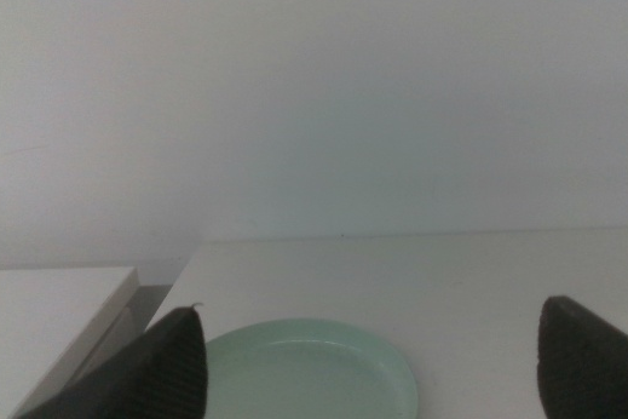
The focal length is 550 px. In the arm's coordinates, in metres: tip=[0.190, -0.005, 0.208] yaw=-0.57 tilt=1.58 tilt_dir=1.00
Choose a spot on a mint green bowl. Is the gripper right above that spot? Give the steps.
Mint green bowl: pixel (297, 368)
Going straight down, the gripper lands: below the picture
Offset right in the picture ~ -0.054 m
Offset up in the picture ~ 0.251 m
Picture right, in the arm's axes = (cos(yaw), sin(yaw)) = (cos(-0.57), sin(-0.57)) = (0.842, -0.540)
Picture up, in the arm's axes = (-sin(yaw), cos(yaw)) = (0.540, 0.842)
Move = offset right * picture right + offset up * picture up = -0.054 * (0.842, -0.540) + 0.251 * (0.540, 0.842) = (0.090, 0.241) m
New position = tip + move = (0.190, -0.005) + (0.090, 0.241) = (0.280, 0.236) m
Distance to move = sqrt(0.090**2 + 0.241**2) = 0.257 m
Lined up (within 0.02 m)? 0.257 >= 0.02, so no
